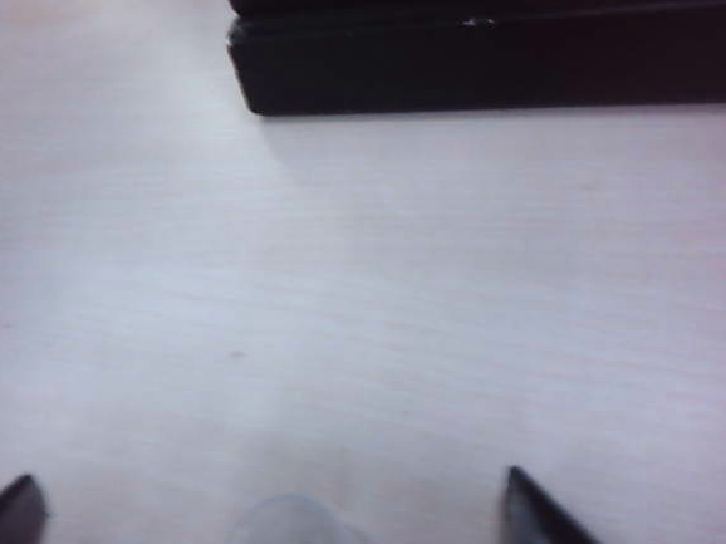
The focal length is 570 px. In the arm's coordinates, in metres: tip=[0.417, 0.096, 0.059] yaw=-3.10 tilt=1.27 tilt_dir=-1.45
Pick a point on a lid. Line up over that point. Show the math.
Lid: pixel (289, 530)
Spot straight below the gripper: (313, 520)
Gap right in the picture ~ -0.005 m
Gap up in the picture ~ -0.002 m
Picture right, in the arm's axes = (cos(yaw), sin(yaw)) = (cos(-3.10), sin(-3.10)) = (-0.999, -0.042)
Picture up, in the arm's axes = (-sin(yaw), cos(yaw)) = (0.042, -0.999)
Move = gap right * picture right + gap up * picture up = -0.005 * (-0.999, -0.042) + (-0.002) * (0.042, -0.999) = (0.005, 0.002) m
New position = tip + move = (0.417, 0.096) + (0.005, 0.002) = (0.422, 0.098) m
Length of the move = sqrt(0.005**2 + 0.002**2) = 0.005 m
Lined up before the move (within 0.02 m)? 0.005 < 0.02, so yes
